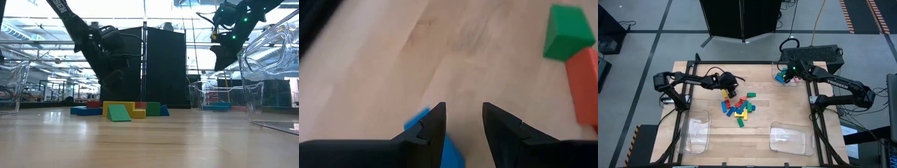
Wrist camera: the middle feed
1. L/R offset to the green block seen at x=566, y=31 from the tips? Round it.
To be in line with the green block seen at x=566, y=31, the fingertips should slide 9 cm right.
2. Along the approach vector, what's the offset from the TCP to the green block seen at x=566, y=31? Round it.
To be level with the green block seen at x=566, y=31, the gripper must still advance 4 cm.
